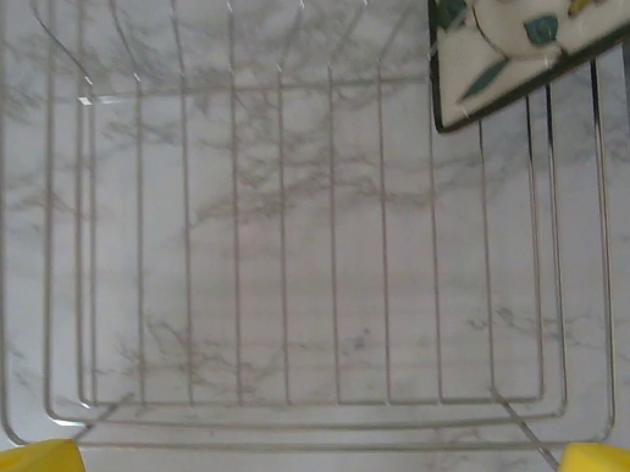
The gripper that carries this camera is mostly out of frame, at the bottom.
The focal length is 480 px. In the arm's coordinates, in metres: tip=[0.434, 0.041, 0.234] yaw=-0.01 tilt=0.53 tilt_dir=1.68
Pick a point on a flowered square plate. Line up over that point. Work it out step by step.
Flowered square plate: pixel (503, 38)
Where the gripper would land: (345, 368)
Gap right in the image ≈ 0.081 m
Gap up in the image ≈ 0.170 m
Image right, in the arm's axes = (cos(yaw), sin(yaw)) = (cos(-0.01), sin(-0.01)) = (1.000, -0.010)
Image up, in the arm's axes = (-sin(yaw), cos(yaw)) = (0.010, 1.000)
Move = gap right × image right + gap up × image up = 0.081 × (1.000, -0.010) + 0.170 × (0.010, 1.000) = (0.083, 0.169) m
New position = tip + move = (0.434, 0.041) + (0.083, 0.169) = (0.517, 0.210) m
Distance to move = √(0.083² + 0.169²) = 0.188 m
Lined up already (within 0.02 m)? 0.188 ≥ 0.02, so no
